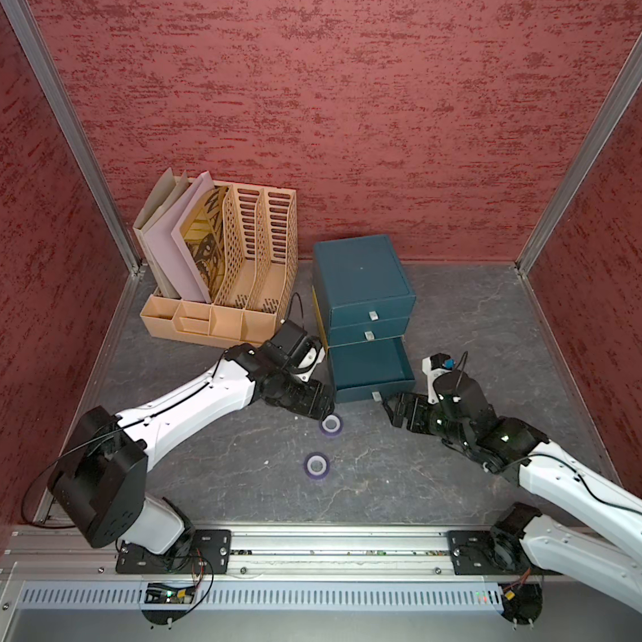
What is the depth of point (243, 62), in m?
0.832
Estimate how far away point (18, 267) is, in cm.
78.0
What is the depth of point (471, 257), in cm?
126.9
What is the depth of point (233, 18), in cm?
77.0
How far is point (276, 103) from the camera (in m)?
0.897
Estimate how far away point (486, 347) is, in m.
1.054
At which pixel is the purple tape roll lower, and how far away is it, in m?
(316, 465), 0.857 m
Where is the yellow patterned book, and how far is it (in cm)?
(205, 229), 99.1 cm
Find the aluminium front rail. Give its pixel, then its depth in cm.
(272, 569), 74.8 cm
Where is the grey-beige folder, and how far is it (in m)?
(167, 193), 0.947 m
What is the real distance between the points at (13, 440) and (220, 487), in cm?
39.8
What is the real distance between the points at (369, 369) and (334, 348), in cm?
11.4
